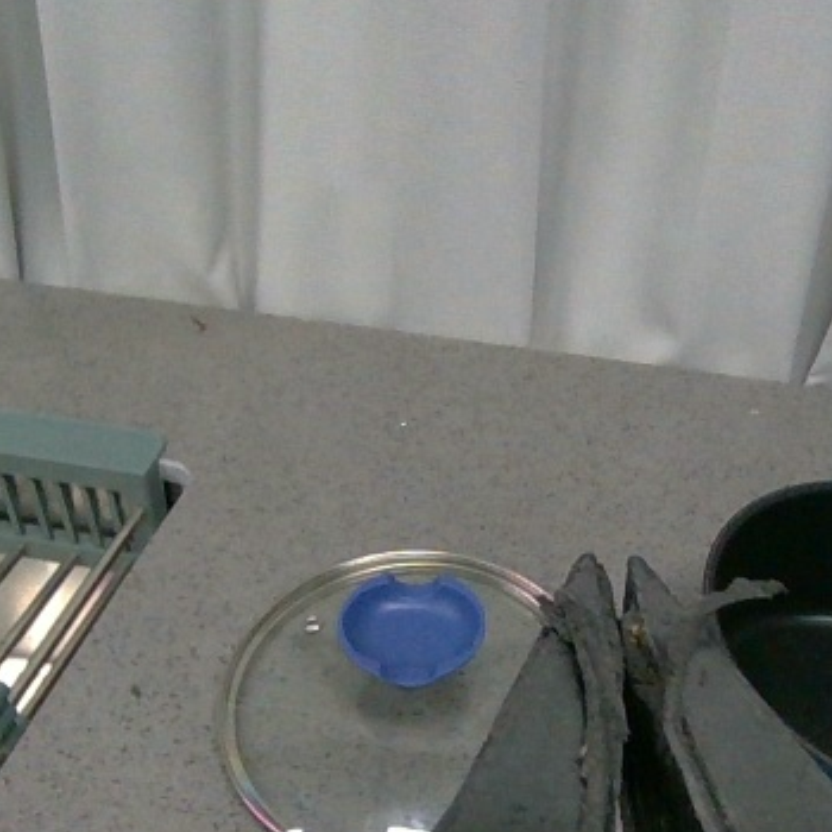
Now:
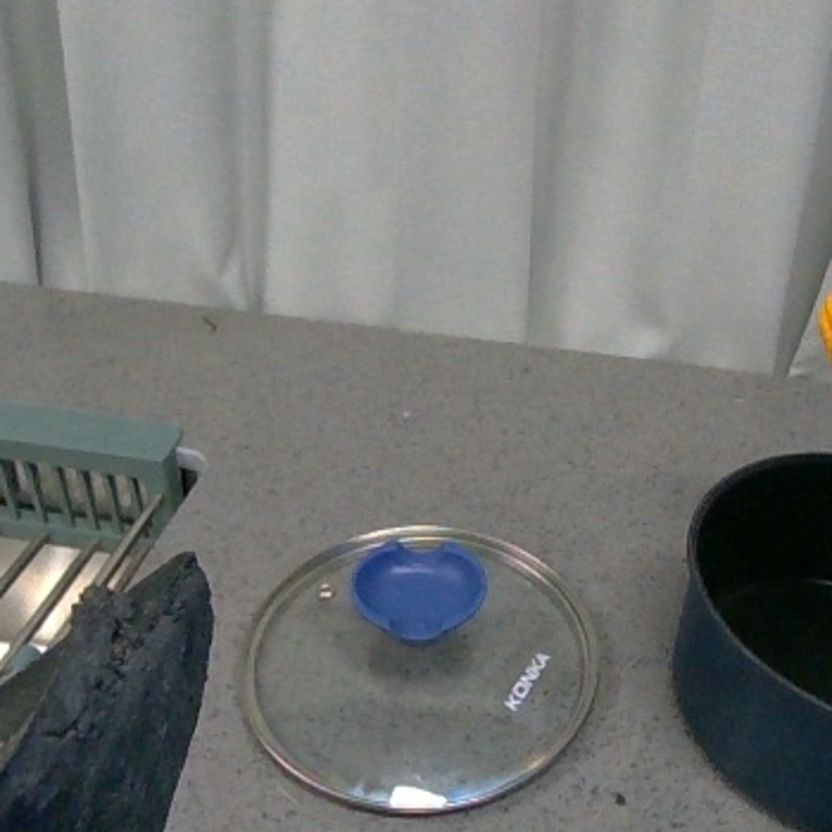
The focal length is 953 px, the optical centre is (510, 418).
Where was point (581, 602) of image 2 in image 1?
hidden
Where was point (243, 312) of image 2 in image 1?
[233, 311]
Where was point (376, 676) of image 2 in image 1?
[366, 718]
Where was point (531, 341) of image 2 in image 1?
[535, 345]
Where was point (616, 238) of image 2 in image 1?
[627, 239]
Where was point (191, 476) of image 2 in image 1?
[174, 490]
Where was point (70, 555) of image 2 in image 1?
[49, 567]
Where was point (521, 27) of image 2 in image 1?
[528, 14]
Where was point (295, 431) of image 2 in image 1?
[286, 442]
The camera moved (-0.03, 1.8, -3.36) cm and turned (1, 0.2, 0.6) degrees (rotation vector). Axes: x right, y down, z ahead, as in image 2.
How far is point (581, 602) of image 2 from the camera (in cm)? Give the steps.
Match in image 1: hidden, so can't triangulate
Estimated depth ≈ 49.1 cm
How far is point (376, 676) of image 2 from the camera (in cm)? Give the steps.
Match in image 1: (366, 718)
Lens distortion: small
Without the rotation = (366, 718) rotated by (-1, -0.2, -0.6) degrees = (365, 738)
Disparity in y = 738 - 676 = 62 px
Pixels from centre = 738 - 418 = 320 px
Depth = (focal length × move down - pixels from centre × move ahead) / disparity = (953 × 1.8 - 320 × (-3.36)) / 62 = (1715.4 - (-1075.2)) / 62 = 2790.6 / 62 = 45.0 cm
